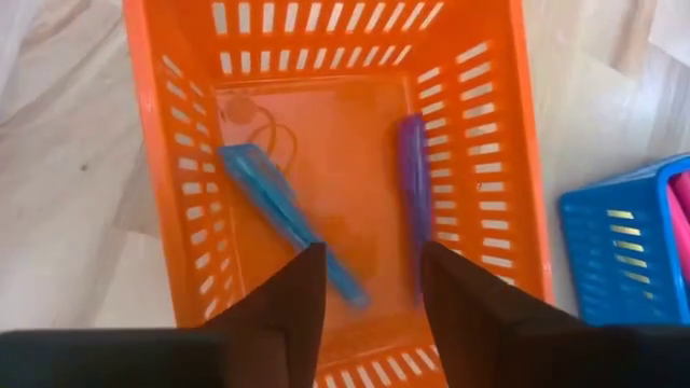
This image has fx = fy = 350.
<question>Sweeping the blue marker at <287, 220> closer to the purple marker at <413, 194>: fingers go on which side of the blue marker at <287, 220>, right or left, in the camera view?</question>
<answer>Left.</answer>
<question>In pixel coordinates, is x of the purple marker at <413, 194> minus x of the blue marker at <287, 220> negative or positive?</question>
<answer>Positive.</answer>
